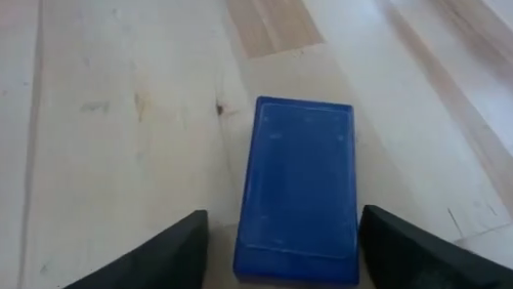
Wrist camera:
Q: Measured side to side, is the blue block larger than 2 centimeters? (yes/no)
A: yes
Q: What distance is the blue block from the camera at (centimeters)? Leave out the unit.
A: 8.8
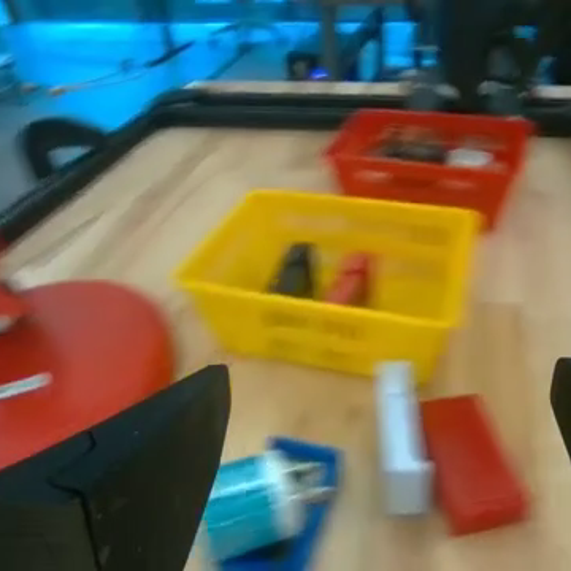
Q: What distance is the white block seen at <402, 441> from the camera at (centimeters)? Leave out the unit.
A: 21.6
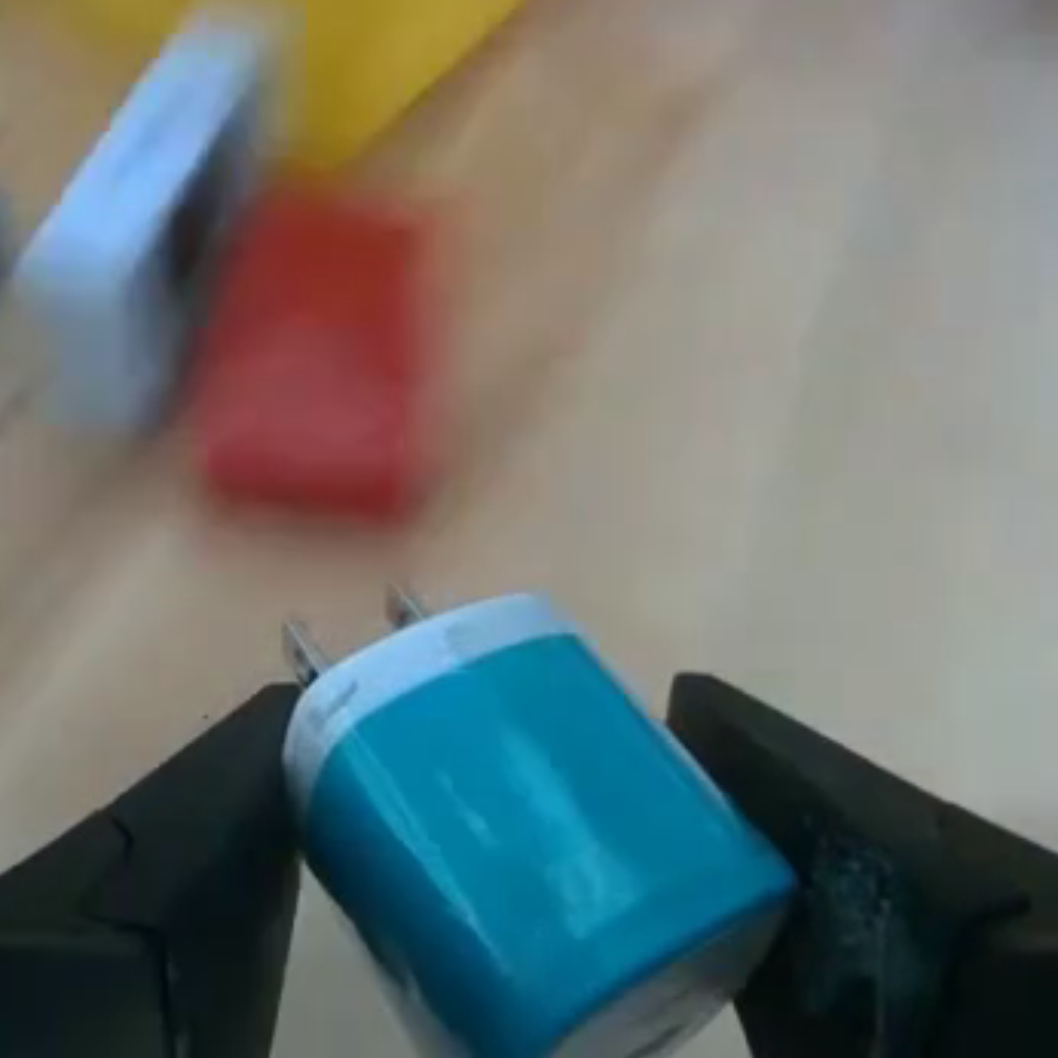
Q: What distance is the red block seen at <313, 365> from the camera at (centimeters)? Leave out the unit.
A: 15.3
